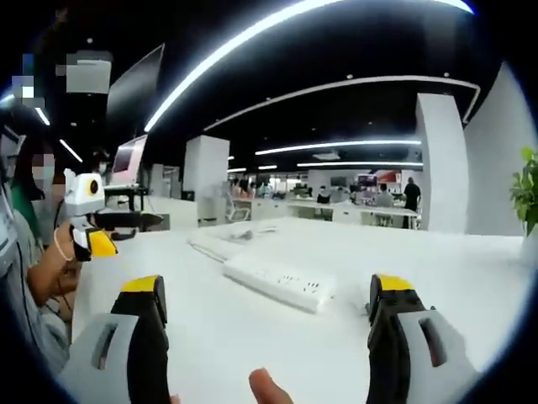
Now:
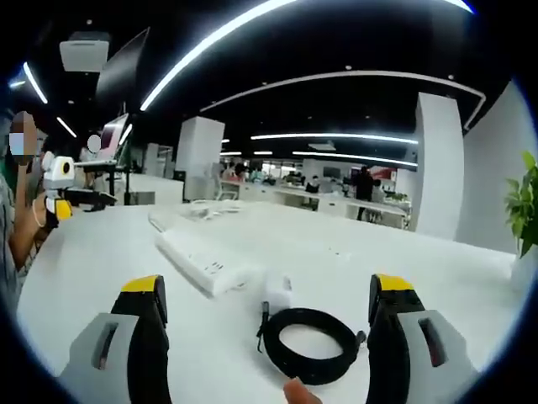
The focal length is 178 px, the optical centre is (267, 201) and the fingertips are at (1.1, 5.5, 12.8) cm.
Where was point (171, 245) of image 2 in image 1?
[237, 270]
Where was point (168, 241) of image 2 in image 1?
[232, 267]
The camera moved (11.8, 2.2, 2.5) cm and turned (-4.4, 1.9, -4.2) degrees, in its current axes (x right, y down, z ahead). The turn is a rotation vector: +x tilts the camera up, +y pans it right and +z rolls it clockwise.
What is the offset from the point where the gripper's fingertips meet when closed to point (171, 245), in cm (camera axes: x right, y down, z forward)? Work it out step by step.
Same point in image 1: (237, 270)
Lens distortion: too large to triangulate
Depth by eye ~ 27.9 cm
Right of the camera ~ -17.1 cm
Down from the camera ~ 7.8 cm
From the fingertips = (right, down, depth) - fingertips = (-17.1, 7.8, 27.9) - (1.1, 5.5, 12.8) = (-18.2, 2.3, 15.1) cm
Between the fingers? no
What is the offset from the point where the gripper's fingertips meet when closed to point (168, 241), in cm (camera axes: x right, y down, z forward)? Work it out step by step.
Same point in image 1: (232, 267)
Lens distortion: too large to triangulate
Depth by eye ~ 28.7 cm
Right of the camera ~ -18.3 cm
Down from the camera ~ 7.5 cm
From the fingertips = (right, down, depth) - fingertips = (-18.3, 7.5, 28.7) - (1.1, 5.5, 12.8) = (-19.4, 2.0, 15.9) cm
Between the fingers? no
